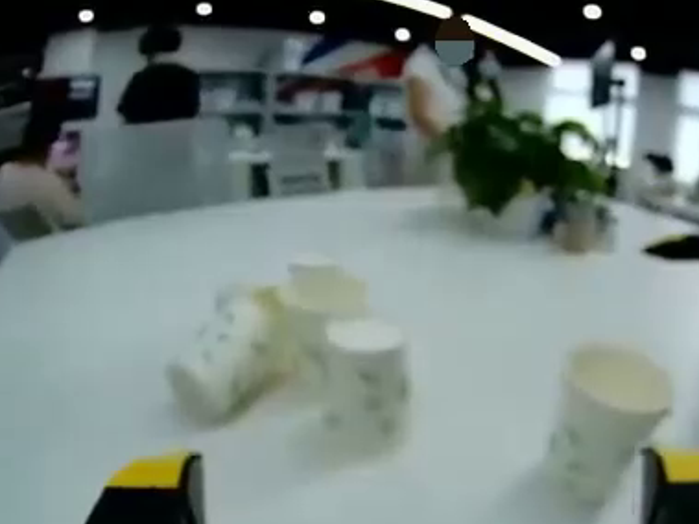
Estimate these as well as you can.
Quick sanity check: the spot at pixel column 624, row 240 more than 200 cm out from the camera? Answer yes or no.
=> no
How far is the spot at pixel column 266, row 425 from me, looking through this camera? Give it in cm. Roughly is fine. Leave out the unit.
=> 27
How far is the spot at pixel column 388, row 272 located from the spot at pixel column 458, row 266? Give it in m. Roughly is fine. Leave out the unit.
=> 0.12
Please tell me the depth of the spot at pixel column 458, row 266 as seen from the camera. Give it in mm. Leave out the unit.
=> 614
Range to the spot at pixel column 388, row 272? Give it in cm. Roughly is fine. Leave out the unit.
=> 59
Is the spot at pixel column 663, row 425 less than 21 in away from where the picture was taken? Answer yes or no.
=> yes
